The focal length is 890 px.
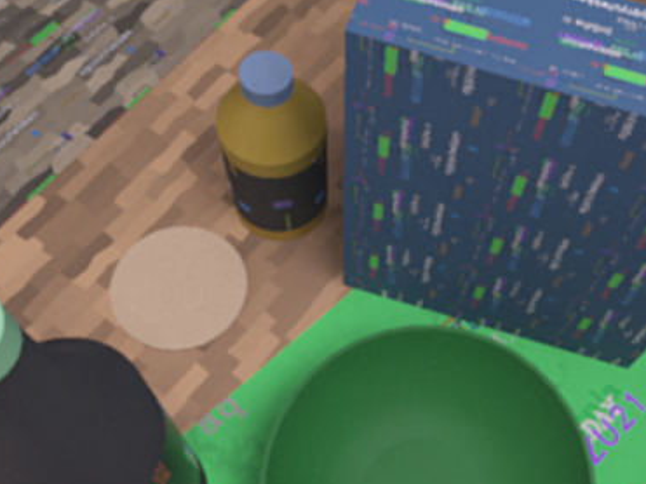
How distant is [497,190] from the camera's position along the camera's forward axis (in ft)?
1.447

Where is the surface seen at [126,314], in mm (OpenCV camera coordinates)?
(-128, 48, 610)

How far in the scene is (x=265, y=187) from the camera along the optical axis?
0.565 m

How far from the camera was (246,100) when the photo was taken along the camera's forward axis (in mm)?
526

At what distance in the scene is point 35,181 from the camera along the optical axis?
4.474 feet

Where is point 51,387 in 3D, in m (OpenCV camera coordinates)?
(-0.096, 0.052, 0.335)

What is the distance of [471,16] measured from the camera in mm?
373

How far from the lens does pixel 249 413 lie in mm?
582

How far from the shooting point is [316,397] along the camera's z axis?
539 mm

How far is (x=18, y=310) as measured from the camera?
61.7 cm

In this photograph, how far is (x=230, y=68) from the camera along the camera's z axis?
699 millimetres
